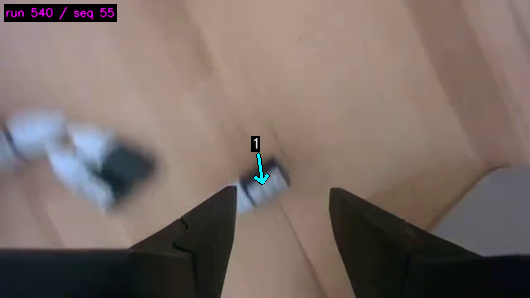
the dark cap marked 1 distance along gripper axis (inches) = 1.2
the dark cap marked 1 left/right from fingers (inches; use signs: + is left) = 0.4
